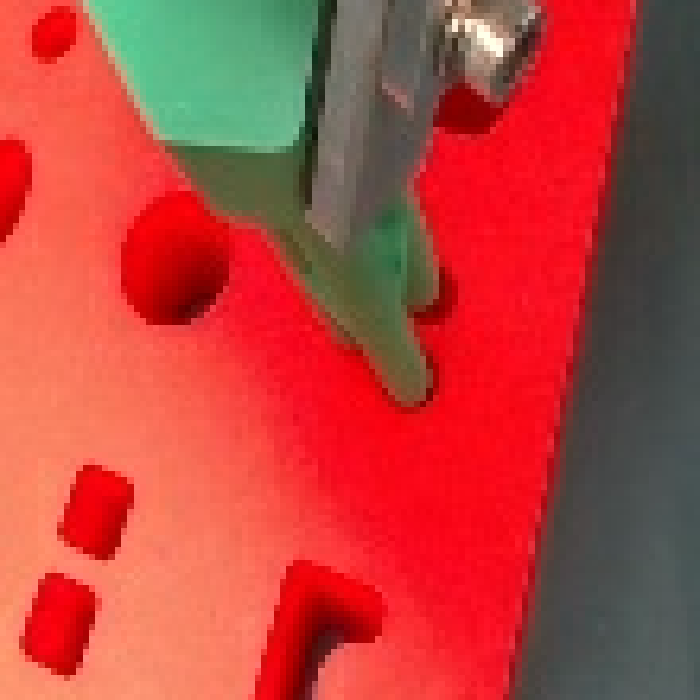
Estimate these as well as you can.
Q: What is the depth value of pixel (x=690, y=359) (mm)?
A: 324 millimetres
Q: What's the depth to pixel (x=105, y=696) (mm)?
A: 254 millimetres
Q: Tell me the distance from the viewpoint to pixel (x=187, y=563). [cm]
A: 26.4 centimetres
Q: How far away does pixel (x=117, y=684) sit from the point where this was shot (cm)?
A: 25.5 centimetres
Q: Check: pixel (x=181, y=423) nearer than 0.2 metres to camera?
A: no
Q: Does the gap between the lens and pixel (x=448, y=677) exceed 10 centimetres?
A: yes
